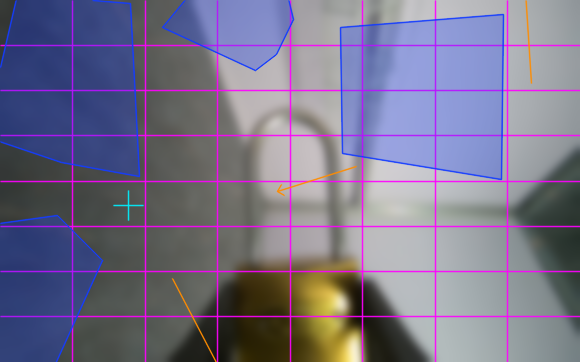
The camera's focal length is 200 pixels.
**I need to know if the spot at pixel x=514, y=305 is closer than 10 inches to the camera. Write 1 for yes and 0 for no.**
0

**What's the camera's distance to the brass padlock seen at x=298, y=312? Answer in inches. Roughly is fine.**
About 3 inches.

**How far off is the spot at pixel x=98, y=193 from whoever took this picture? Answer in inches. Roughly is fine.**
About 9 inches.

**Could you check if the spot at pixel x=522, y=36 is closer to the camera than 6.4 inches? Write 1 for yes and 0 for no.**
0

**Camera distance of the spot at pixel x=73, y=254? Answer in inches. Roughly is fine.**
About 9 inches.

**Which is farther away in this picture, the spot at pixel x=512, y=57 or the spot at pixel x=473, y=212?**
The spot at pixel x=473, y=212.

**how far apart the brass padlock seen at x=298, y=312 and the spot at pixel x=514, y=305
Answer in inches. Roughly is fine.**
About 34 inches.

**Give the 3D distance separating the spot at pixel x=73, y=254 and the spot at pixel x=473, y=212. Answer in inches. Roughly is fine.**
About 42 inches.

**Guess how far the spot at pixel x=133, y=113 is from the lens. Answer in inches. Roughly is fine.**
About 11 inches.

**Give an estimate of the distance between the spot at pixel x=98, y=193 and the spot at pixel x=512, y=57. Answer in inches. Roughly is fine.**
About 30 inches.

